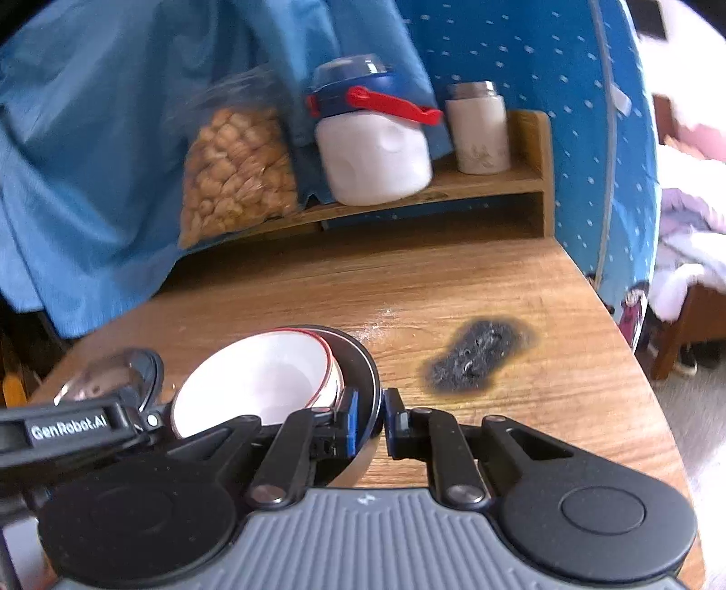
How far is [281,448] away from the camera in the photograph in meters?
0.072

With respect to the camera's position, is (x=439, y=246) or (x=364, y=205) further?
(x=439, y=246)

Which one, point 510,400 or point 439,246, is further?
point 439,246

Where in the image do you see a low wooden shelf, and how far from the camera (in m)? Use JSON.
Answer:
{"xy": [454, 182], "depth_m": 0.332}

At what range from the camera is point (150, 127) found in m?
0.346

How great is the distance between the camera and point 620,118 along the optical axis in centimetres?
26.4

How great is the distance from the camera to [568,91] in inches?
11.11

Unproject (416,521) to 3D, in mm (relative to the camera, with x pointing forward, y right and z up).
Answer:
(47, 8, -34)

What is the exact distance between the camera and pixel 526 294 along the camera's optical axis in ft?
0.836

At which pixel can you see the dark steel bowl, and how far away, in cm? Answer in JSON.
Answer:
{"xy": [363, 363], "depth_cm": 13.6}

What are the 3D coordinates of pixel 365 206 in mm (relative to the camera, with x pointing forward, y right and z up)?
(339, -2, 114)

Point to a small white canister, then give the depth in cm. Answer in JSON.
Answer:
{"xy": [482, 132], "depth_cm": 30.7}

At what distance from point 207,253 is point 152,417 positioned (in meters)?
0.438

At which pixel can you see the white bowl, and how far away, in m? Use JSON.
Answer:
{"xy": [259, 380], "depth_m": 0.157}

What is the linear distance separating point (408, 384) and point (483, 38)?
405mm

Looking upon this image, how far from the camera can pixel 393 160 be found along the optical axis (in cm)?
28.8

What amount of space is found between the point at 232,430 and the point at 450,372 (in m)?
0.154

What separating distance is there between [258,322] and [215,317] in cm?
7.4

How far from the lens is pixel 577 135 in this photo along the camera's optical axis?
31.1cm

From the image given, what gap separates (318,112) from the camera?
0.954 feet
